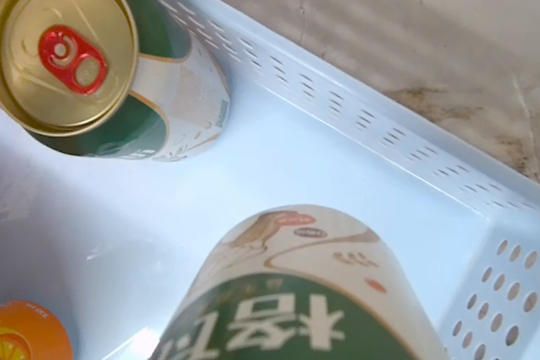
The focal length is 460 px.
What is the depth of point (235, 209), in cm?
26.4
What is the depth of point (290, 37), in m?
0.262
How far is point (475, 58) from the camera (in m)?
0.254
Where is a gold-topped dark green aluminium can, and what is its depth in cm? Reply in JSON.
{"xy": [103, 78], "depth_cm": 15.4}
